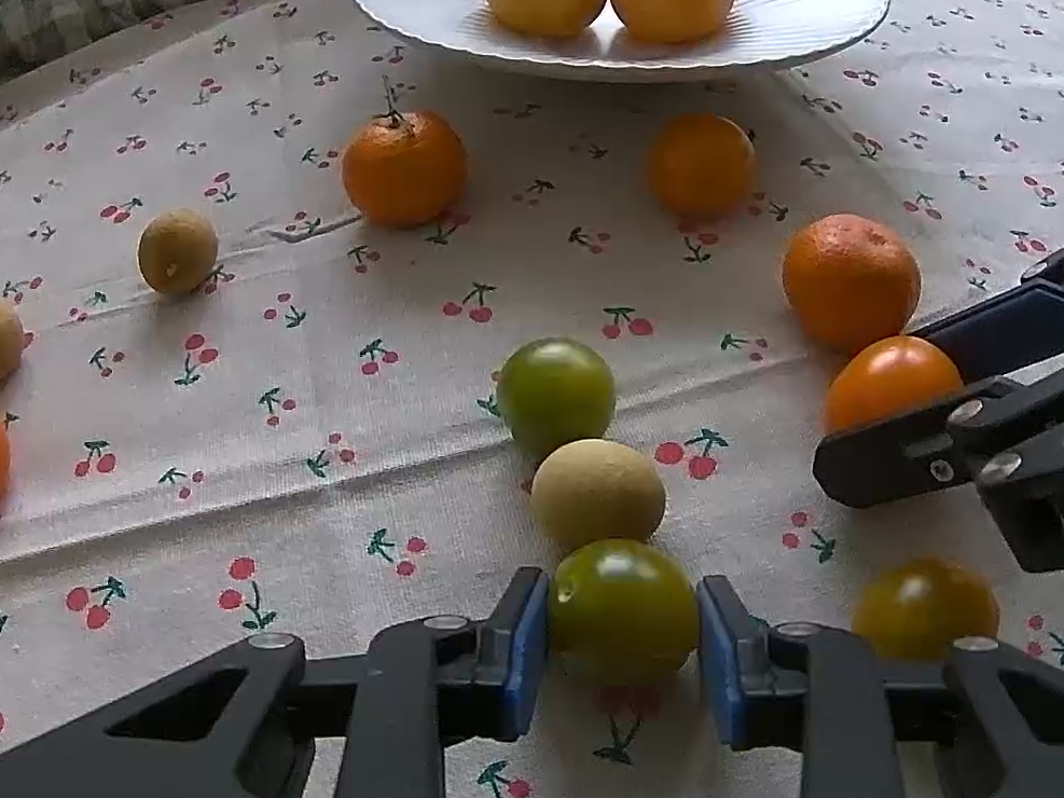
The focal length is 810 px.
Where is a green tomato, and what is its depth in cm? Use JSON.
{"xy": [557, 385], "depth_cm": 18.1}
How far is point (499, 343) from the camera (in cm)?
21.5
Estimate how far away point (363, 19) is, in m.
0.328
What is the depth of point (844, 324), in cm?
20.3
